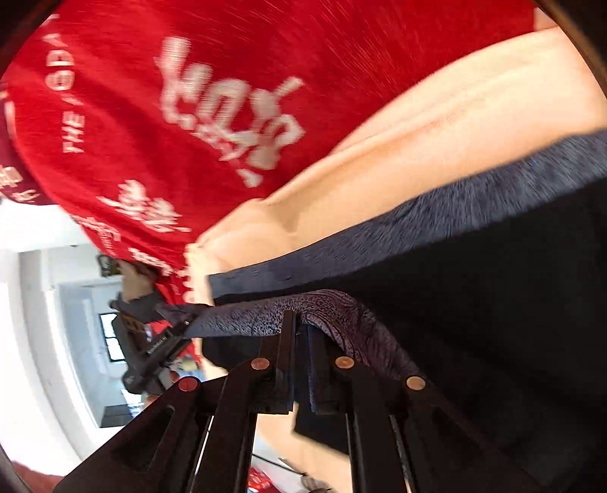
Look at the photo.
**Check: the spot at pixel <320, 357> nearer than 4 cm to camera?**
No

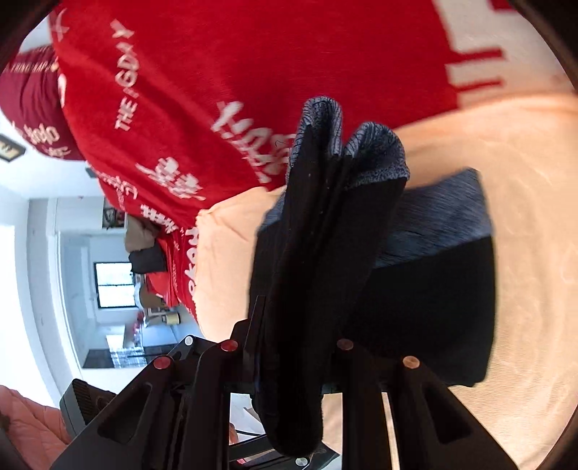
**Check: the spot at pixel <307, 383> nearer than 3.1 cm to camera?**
No

